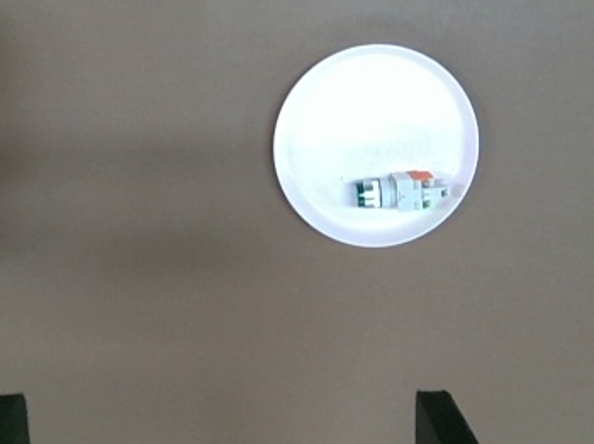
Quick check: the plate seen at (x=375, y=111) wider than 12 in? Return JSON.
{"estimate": false}
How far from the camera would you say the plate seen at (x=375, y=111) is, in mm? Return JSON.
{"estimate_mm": 601}
